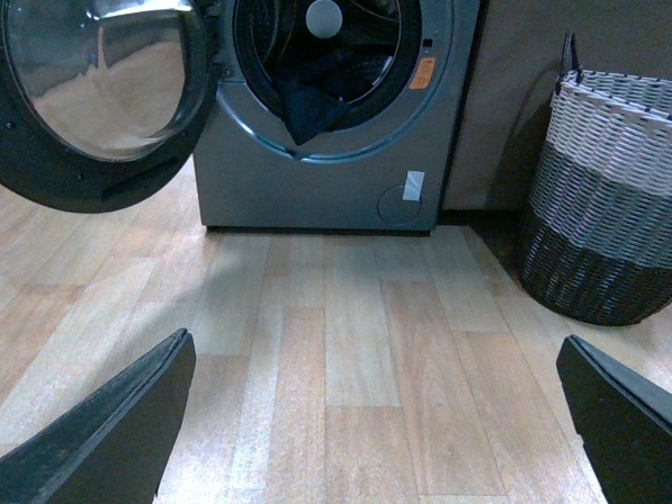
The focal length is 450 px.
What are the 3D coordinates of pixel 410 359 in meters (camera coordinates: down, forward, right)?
(0.204, 0.848, 0.141)

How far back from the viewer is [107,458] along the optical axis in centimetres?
6.9

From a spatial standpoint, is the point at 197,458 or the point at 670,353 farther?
the point at 670,353

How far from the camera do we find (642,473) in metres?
0.08

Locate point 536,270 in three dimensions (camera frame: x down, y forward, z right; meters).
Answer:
(0.043, 1.028, 0.458)

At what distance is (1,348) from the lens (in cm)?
78.8

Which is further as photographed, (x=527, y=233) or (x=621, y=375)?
(x=527, y=233)

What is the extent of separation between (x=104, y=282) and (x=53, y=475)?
102.0 cm

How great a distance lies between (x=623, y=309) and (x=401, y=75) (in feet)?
2.25

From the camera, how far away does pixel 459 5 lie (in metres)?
0.90

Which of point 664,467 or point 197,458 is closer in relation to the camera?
point 664,467

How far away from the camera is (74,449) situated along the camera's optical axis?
6.5 centimetres

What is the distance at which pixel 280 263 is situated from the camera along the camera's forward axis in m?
1.07

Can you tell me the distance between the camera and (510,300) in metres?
1.02

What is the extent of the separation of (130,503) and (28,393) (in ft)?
2.65

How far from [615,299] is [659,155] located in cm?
31.0

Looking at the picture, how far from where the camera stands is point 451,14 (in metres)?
0.91

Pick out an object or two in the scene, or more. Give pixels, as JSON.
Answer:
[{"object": "machine", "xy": [308, 190]}, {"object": "open door", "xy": [82, 89]}]
